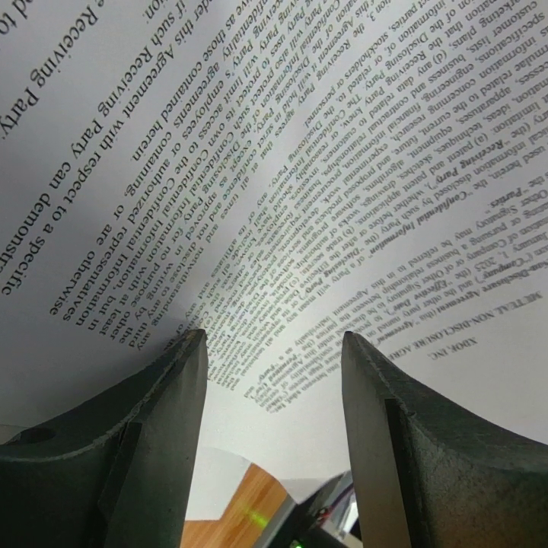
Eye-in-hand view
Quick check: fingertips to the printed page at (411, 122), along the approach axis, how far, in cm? Approximately 5.0 centimeters
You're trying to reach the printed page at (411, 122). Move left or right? Right
